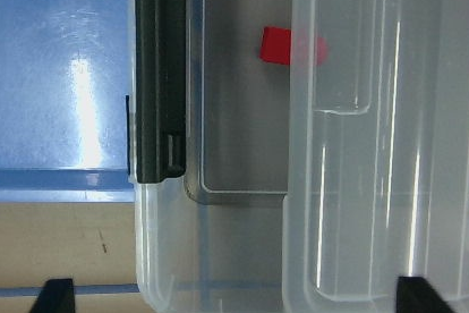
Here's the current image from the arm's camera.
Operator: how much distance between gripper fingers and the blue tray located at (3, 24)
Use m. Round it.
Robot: 0.41
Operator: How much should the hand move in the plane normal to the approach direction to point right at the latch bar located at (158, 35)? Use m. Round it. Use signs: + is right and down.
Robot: -0.04, -0.08
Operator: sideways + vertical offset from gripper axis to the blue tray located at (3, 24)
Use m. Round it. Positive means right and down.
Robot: -0.20, -0.09
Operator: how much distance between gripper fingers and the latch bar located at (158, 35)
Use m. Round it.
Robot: 0.20
